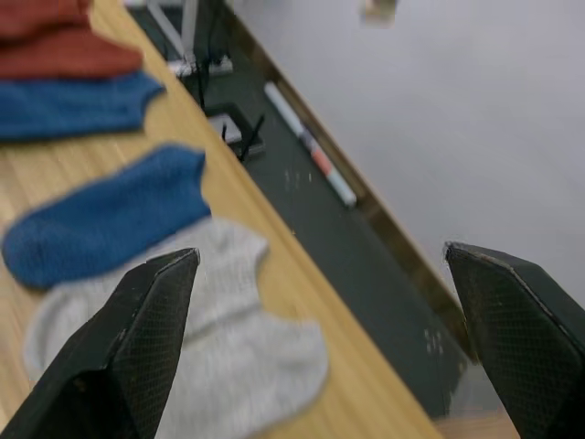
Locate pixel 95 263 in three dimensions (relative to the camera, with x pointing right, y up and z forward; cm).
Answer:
(-14.6, -3.4, 26.1)

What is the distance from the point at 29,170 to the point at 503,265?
352mm

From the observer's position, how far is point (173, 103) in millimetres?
392

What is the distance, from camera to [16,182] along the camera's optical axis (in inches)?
11.39

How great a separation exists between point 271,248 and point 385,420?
0.550 feet

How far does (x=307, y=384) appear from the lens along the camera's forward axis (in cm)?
26.5

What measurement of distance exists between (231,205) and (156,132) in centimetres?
11.2

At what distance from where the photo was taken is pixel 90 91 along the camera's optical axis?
0.35m

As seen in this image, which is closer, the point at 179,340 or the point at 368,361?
the point at 179,340

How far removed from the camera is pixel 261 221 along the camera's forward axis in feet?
1.14

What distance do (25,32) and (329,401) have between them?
433 millimetres

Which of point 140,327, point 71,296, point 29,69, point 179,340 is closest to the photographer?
point 140,327

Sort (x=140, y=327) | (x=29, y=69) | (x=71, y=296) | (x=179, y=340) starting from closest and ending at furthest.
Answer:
(x=140, y=327) < (x=179, y=340) < (x=71, y=296) < (x=29, y=69)

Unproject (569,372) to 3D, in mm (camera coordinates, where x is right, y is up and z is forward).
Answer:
(47, -27, 61)

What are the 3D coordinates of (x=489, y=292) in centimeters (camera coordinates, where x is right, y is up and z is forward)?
(4.6, -1.7, 8.3)

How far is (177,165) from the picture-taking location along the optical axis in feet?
1.06

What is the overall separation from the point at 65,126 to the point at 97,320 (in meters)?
0.31

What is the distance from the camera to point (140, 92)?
1.221ft

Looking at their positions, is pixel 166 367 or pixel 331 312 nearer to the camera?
pixel 166 367

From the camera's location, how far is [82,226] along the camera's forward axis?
27.5cm

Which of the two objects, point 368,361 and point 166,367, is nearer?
point 166,367

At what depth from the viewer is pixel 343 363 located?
287 mm
